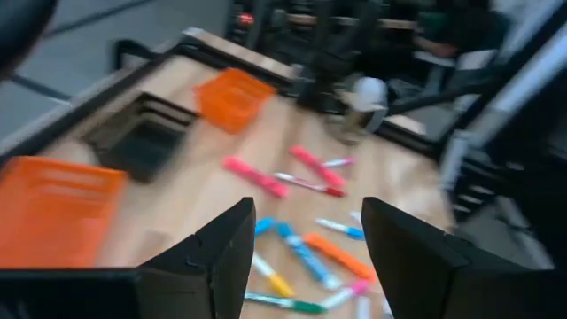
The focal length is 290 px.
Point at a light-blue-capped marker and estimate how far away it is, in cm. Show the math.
Pixel: (323, 276)
Edges: (277, 223), (335, 288)
Span in pixels = √((335 − 277)² + (288 − 223)²) = 87 px
Real span ≈ 12.3 cm
Depth = focal length × real span / span in pixels = 290 × 12.3 / 87 = 41.0 cm
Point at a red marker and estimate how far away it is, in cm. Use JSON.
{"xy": [330, 190], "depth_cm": 54.5}
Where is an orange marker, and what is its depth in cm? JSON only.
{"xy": [317, 243], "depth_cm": 44.2}
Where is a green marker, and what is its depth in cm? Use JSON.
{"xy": [284, 302], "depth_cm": 36.4}
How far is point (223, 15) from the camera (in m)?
3.388
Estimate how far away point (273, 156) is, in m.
0.568
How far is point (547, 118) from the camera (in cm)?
233.9
